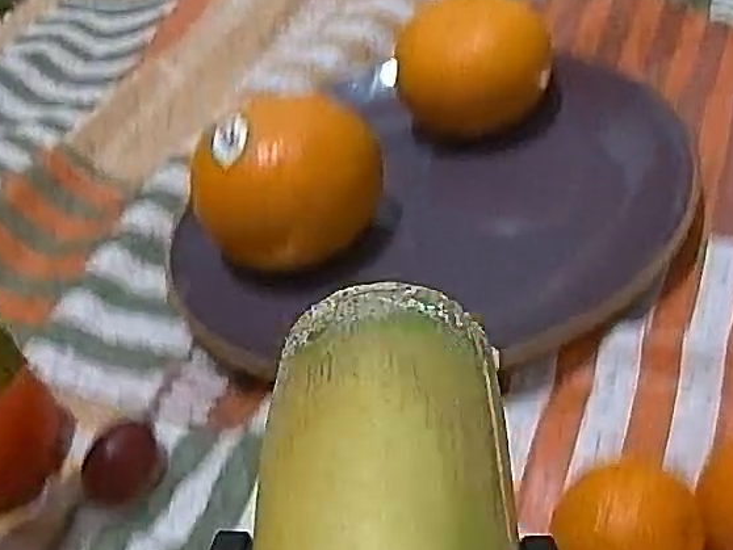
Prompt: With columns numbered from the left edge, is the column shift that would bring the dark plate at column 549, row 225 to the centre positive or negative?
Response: Negative.

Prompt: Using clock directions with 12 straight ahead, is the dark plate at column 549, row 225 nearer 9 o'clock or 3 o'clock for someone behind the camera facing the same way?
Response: 3 o'clock.

